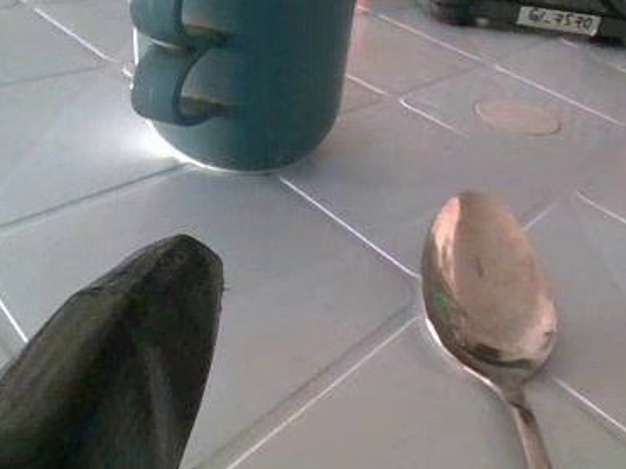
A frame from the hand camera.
what depth is pixel (426, 97) at Somewhere near 14.0 inches.
Please identify which of pixel (442, 434) and pixel (284, 16) is nearest the camera. Pixel (442, 434) is closer.
Tell me the distance from the viewpoint to pixel (528, 459). The camera is 6.2 inches from pixel (528, 459).
Straight-line distance, pixel (426, 97) to pixel (442, 434)? About 9.1 inches apart.
How far from the camera would you say pixel (213, 436) is? Looks like 6.1 inches.
How distant is pixel (284, 16) from pixel (355, 319)? Looks like 4.0 inches.
closer one? pixel (199, 353) / pixel (355, 319) That would be pixel (199, 353).
How far apart, point to point, are pixel (528, 459) and pixel (199, 353)? The distance is about 3.9 inches.
